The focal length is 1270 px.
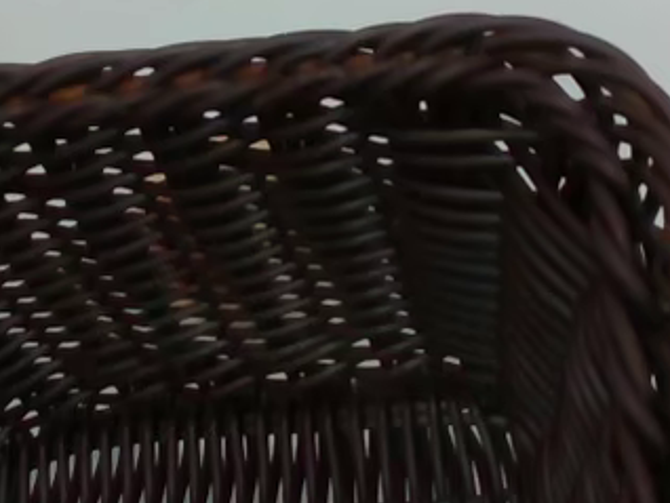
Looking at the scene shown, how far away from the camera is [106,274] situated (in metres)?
0.340

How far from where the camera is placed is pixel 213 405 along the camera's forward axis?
38.0 centimetres

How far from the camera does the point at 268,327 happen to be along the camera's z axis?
0.362 metres

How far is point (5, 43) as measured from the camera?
0.502m

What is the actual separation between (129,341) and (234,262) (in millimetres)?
47

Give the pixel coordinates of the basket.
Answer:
[306, 57]

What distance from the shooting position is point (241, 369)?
37.6 centimetres

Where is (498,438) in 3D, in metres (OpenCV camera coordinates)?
(0.048, 0.055, 0.373)

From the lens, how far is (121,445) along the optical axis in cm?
37.4

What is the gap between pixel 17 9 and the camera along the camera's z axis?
51.3 centimetres

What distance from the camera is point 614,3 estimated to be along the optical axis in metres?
0.533

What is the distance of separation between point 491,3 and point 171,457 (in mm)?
253

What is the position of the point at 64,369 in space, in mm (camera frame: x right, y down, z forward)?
(-79, 35, 372)
